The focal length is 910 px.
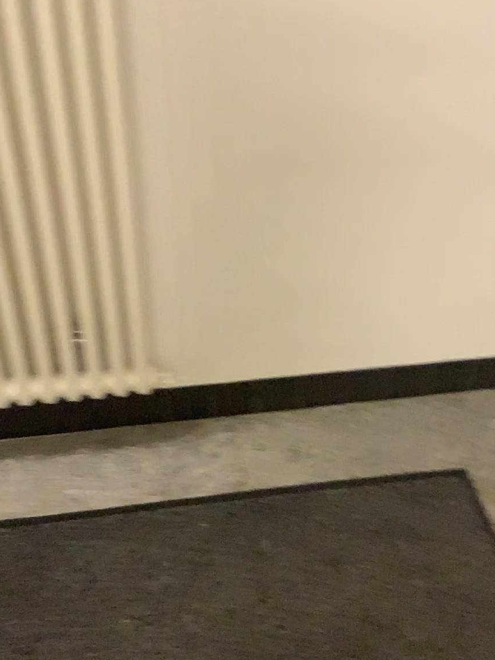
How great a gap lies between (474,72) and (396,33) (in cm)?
17

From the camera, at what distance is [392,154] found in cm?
172

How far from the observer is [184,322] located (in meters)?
1.88

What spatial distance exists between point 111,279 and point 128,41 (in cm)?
46

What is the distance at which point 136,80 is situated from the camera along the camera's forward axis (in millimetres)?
1568

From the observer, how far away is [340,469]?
1878mm

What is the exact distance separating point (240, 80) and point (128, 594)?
931 mm

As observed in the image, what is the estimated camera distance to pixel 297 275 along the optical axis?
185 centimetres

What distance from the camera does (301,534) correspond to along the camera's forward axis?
68.3 inches

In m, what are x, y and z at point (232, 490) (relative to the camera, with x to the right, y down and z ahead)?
(-0.03, 0.33, 1.84)

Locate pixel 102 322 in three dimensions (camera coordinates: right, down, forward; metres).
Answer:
(-0.29, -0.01, 1.82)

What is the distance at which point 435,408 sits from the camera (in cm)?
204

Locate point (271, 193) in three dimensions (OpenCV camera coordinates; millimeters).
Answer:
(45, -260, 1732)

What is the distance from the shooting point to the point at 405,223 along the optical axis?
1.81 m

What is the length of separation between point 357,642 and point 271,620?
15 centimetres

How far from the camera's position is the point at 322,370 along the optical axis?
2008mm

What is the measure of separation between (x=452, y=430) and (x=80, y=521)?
811 mm
